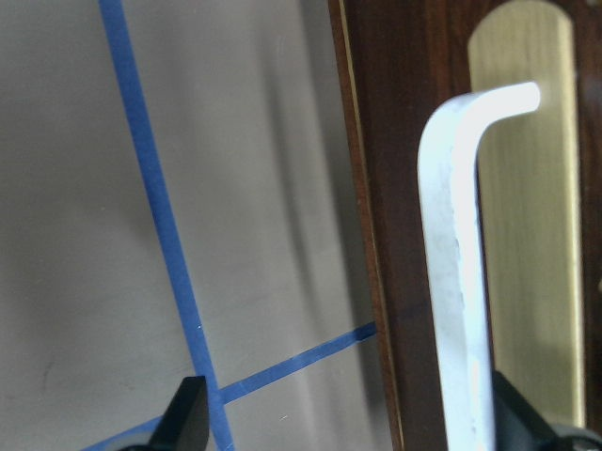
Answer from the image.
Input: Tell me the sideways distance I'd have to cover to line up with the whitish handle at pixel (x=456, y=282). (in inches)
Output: right: 1.3
